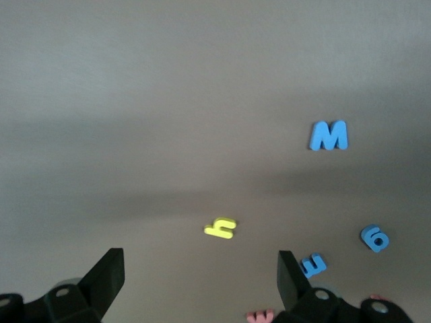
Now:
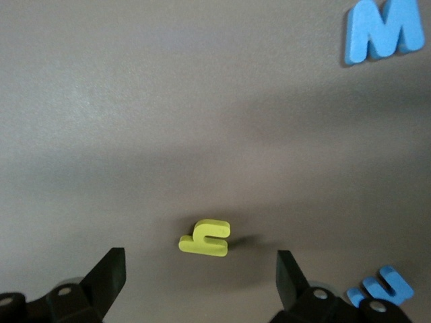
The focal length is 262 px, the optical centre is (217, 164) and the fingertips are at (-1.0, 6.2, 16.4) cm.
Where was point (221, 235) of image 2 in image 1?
[230, 227]
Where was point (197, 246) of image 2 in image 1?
[215, 232]
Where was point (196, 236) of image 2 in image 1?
[215, 226]
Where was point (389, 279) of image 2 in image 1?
[315, 259]
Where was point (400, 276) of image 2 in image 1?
[321, 259]
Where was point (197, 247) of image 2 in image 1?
[215, 232]
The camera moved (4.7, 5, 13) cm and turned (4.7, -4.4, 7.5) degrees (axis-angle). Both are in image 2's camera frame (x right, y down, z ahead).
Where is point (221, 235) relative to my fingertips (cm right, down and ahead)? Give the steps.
Same point in image 1: (230, 227)
Lens distortion: small
With the camera's turn undone = (230, 227) rotated by (-4.7, 4.4, -7.5) degrees = (261, 247)
Shift in x = 261 - 221 = 40 px
Pixels from centre = 261 - 217 = 44 px
Depth = (focal length * move right - pixels from centre * move ahead) / shift = (262 * 4.7 - 44 * 13) / 40 = (1231.4 - 572) / 40 = 659.4 / 40 = 16.5 cm
Right of the camera = (x - centre x) * depth / focal length = (221 - 217) * 16.5 / 262 = 0.3 cm
Down from the camera = (y - centre y) * depth / focal length = (235 - 164) * 16.5 / 262 = 4.5 cm
From the fingertips = (right, down, depth) - fingertips = (0.3, 4.5, 16.5) - (-1.0, 6.2, 16.4) = (1.3, -1.7, 0.1) cm
Between the fingers? maybe
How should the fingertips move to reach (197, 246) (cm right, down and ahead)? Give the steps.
Same point in image 1: (215, 232)
Lens distortion: small
With the camera's turn undone = (215, 232) rotated by (-4.7, 4.4, -7.5) degrees = (246, 254)
Shift in x = 246 - 197 = 49 px
Pixels from centre = 246 - 217 = 29 px
Depth = (focal length * move right - pixels from centre * move ahead) / shift = (262 * 4.7 - 29 * 13) / 49 = (1231.4 - 377) / 49 = 854.4 / 49 = 17.4 cm
Right of the camera = (x - centre x) * depth / focal length = (197 - 217) * 17.4 / 262 = -1.3 cm
Down from the camera = (y - centre y) * depth / focal length = (246 - 164) * 17.4 / 262 = 5.4 cm
From the fingertips = (right, down, depth) - fingertips = (-1.3, 5.4, 17.4) - (-1.0, 6.2, 16.4) = (-0.3, -0.8, 1.0) cm
Between the fingers? maybe
